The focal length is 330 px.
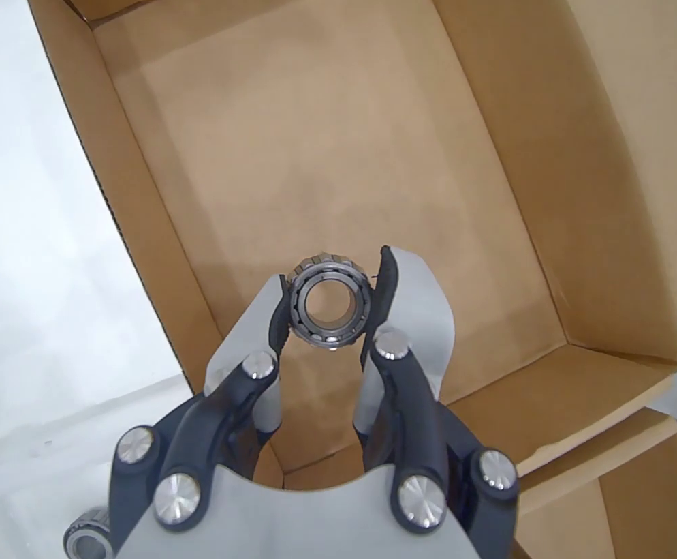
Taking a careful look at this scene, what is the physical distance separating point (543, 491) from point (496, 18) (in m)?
0.234

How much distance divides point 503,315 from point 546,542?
6.57 inches

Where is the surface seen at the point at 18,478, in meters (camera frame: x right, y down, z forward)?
(-0.211, 0.132, 0.187)

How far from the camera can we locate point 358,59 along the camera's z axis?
19.1 centimetres

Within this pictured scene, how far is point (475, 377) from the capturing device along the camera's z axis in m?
0.209

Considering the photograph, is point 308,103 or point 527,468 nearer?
point 527,468

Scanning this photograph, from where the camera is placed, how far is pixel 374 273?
0.654ft

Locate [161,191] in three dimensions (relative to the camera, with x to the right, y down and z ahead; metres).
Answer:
(-0.106, -0.052, 0.184)

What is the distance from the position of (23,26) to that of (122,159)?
0.132 meters

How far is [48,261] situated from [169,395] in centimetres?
11.2

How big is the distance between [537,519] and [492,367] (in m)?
0.116

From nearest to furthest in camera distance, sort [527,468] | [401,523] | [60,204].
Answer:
[401,523] → [527,468] → [60,204]

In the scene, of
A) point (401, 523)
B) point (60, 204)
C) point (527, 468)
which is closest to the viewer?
point (401, 523)

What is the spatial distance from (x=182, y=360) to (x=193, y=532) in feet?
0.305

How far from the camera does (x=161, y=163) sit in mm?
183

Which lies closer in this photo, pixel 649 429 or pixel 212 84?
pixel 649 429

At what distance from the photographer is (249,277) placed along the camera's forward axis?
19.2 centimetres

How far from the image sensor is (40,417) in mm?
187

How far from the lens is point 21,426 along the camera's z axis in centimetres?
18.6

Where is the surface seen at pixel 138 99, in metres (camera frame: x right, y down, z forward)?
(-0.119, -0.107, 0.179)

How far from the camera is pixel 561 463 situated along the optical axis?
152mm

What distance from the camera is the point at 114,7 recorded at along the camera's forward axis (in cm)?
16.7

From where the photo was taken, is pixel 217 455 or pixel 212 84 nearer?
pixel 217 455
